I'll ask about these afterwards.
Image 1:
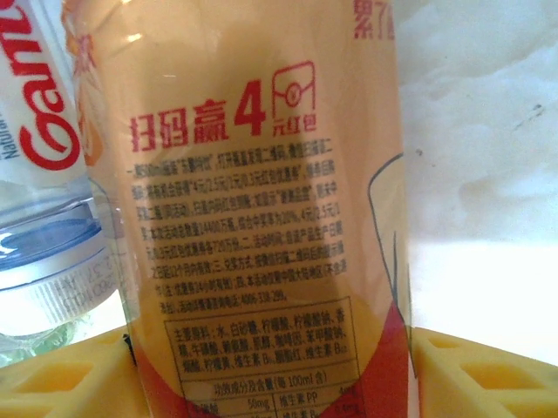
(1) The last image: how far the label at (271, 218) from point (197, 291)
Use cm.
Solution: approx 2.0 cm
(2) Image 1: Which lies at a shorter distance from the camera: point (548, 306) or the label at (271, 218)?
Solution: The nearer one is the label at (271, 218).
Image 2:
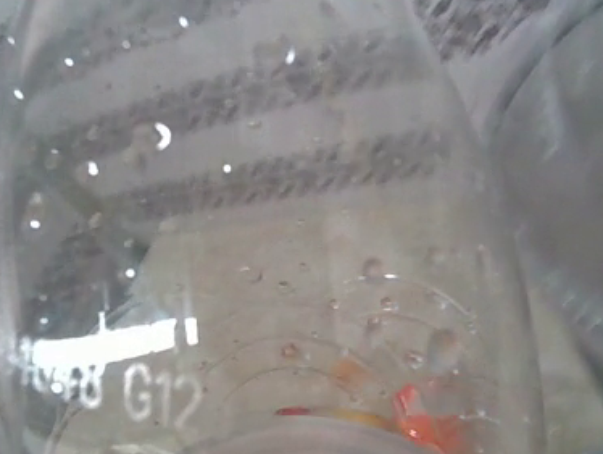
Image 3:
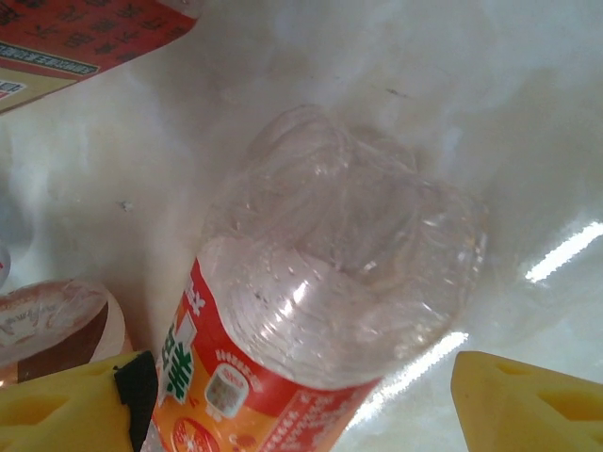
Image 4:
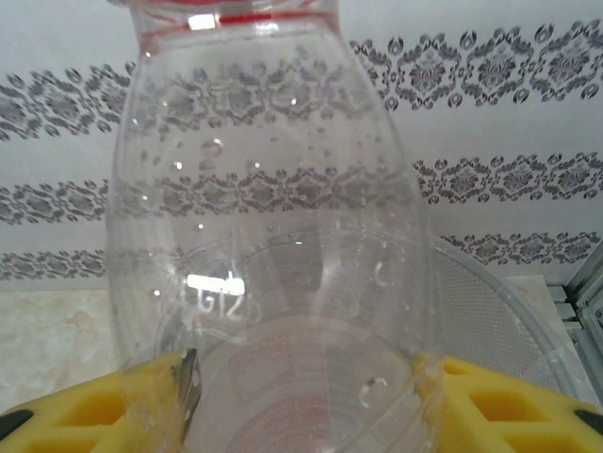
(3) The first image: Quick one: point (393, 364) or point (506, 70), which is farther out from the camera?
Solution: The farther one is point (506, 70).
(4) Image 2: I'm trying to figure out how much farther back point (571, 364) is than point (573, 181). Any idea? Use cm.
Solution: 16.1 cm, approximately.
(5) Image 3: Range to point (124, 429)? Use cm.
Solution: 7.9 cm from the camera.
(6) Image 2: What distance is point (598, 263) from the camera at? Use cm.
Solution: About 41.7 cm.
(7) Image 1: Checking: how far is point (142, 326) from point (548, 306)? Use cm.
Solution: About 14.5 cm, straight-line.
